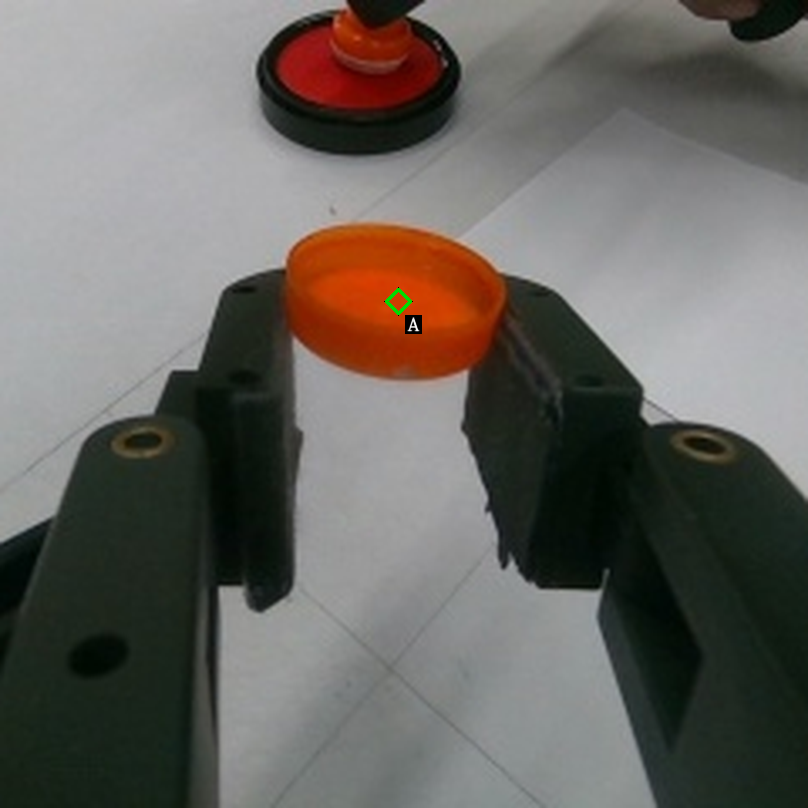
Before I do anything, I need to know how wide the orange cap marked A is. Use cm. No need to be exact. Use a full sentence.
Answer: The breadth of the orange cap marked A is about 3 cm.
